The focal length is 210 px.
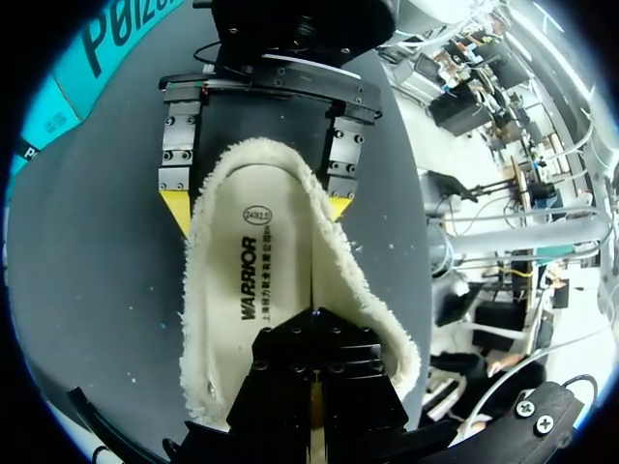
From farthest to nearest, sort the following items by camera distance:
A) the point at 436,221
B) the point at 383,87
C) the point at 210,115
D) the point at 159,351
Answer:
the point at 436,221, the point at 383,87, the point at 210,115, the point at 159,351

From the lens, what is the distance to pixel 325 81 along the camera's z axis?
0.09 meters

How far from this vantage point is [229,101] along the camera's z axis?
0.474ft

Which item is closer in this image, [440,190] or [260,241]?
[260,241]

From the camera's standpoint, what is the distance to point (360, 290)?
0.09 metres

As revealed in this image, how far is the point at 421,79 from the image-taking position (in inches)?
44.79

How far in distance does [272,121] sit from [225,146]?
4.9 cm

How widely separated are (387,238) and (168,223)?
19.3 cm

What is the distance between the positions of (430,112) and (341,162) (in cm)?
215.4

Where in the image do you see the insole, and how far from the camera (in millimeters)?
(276, 280), 121 millimeters

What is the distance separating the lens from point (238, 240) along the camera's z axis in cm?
11.5

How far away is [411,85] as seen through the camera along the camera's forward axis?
1.23 m

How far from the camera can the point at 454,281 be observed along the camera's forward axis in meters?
0.91

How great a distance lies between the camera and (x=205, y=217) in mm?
100

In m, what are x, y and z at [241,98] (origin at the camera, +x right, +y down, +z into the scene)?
(-0.069, -0.130, 0.149)

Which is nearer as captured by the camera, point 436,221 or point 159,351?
point 159,351

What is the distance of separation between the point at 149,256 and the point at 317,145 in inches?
6.67

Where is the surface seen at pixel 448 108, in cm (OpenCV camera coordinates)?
(123.2, -119.3, 131.1)
